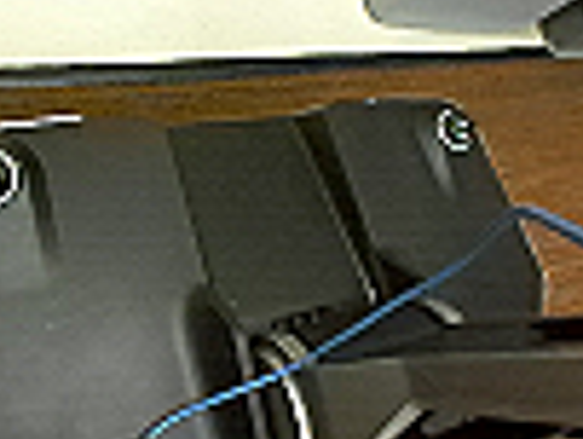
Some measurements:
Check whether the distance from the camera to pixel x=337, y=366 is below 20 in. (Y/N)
Y
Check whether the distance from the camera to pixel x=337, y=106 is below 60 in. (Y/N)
Y
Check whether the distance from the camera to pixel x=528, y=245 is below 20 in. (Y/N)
N
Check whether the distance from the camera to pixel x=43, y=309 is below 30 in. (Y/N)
Y
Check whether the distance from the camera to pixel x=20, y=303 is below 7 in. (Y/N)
N
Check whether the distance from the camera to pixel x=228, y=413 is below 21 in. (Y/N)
Y
